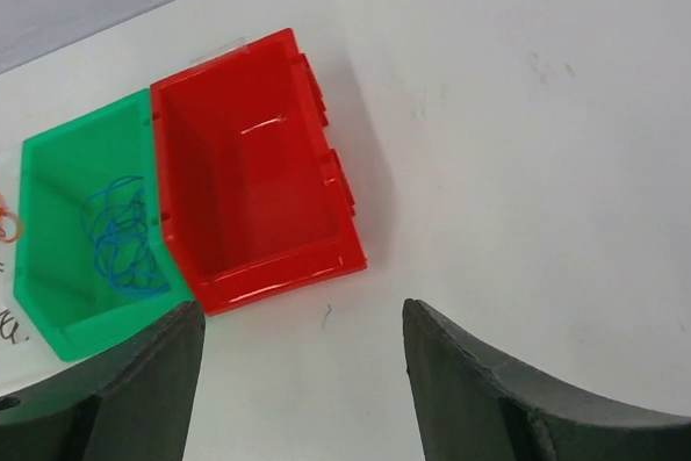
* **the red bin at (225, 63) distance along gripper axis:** 266 millimeters
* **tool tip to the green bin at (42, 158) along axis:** 237 millimeters
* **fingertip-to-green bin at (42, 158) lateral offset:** Left: 215 millimeters
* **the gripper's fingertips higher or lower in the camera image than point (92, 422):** Higher
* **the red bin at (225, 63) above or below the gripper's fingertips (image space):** Above
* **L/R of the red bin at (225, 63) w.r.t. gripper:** Left
